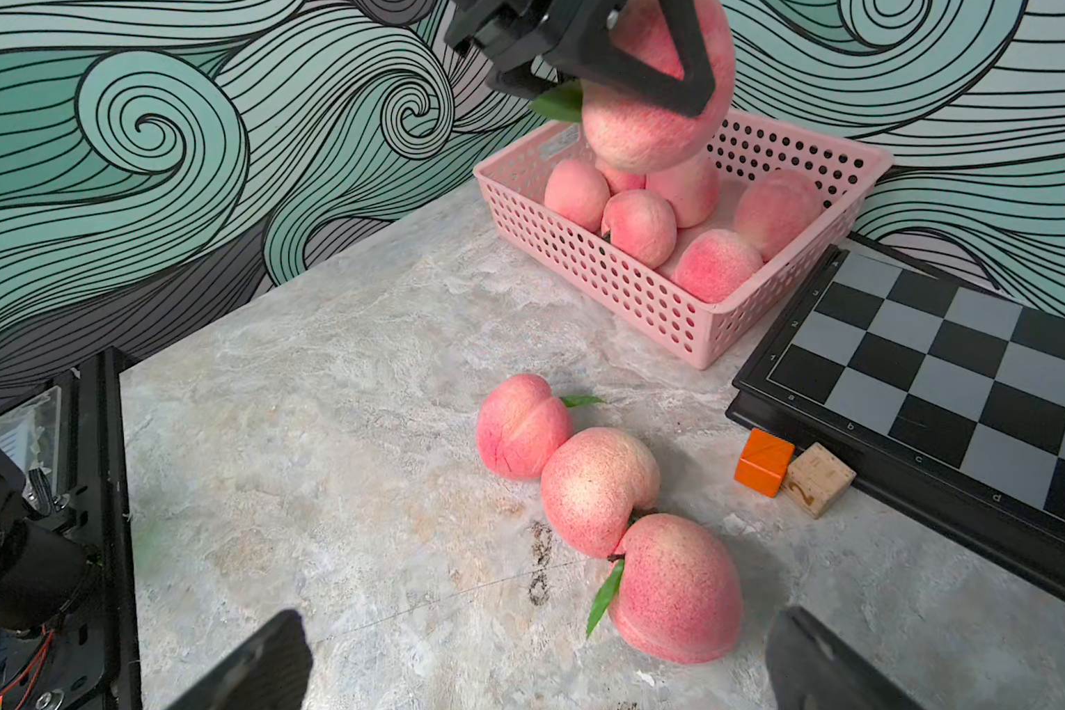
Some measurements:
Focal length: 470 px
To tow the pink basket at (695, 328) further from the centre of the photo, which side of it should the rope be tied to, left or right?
right
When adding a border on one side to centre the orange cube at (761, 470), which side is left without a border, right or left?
left
